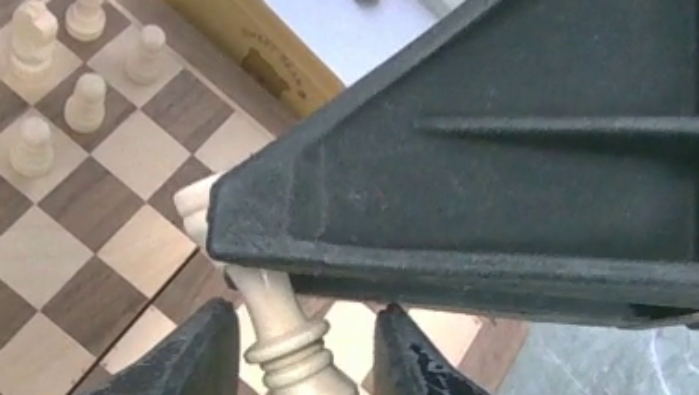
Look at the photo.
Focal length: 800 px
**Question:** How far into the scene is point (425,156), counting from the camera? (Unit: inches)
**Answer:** The depth is 4.7 inches.

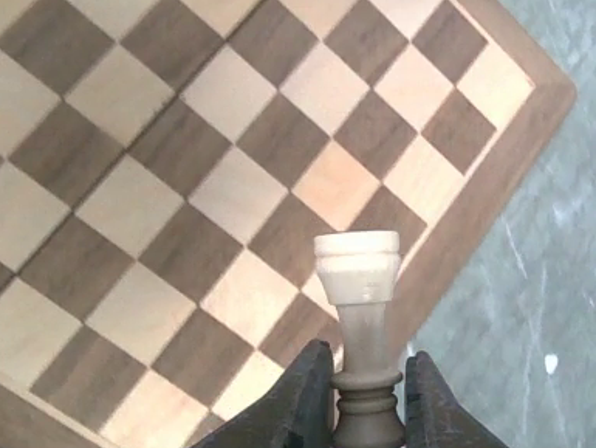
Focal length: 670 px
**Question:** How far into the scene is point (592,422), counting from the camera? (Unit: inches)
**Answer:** The depth is 13.8 inches.

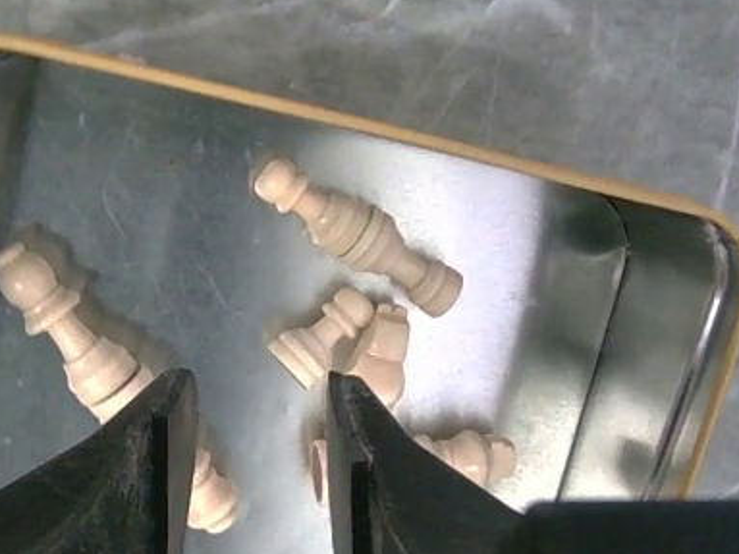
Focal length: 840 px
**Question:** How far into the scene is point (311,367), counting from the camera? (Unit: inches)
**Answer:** The depth is 8.3 inches.

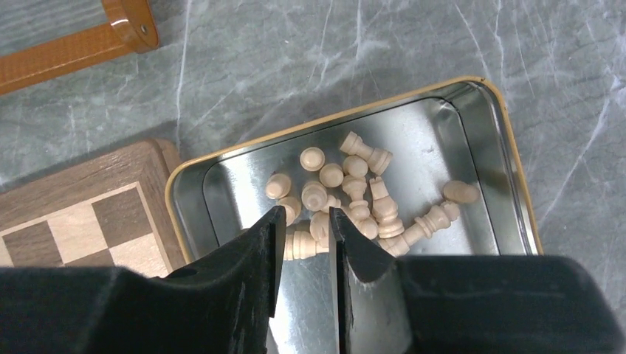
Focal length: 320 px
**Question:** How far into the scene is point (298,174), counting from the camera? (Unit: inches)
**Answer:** The depth is 8.6 inches.

